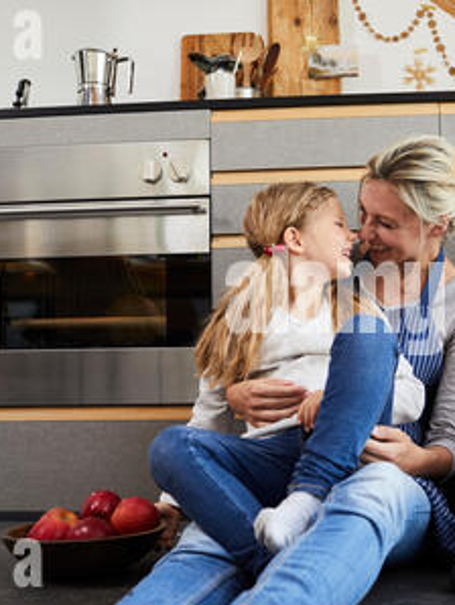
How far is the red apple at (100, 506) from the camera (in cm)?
145.0
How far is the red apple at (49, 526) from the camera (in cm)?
134.7
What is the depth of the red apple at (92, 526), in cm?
135.4
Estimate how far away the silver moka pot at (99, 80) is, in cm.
232.4
